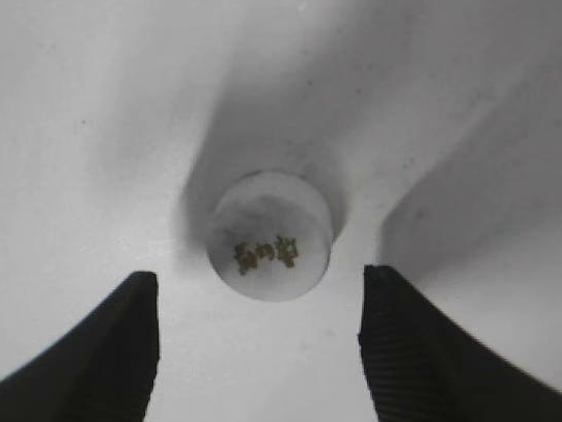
Give a pixel on a white cap, and its distance along the optical axis in metres.
x=270, y=236, 0.107 m
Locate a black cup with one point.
can't see any black cup
Estimate, in the real 3D scene, the distance from pixel x=32, y=264 to pixel x=44, y=155.
0.035 m
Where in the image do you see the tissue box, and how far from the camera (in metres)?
no tissue box in view
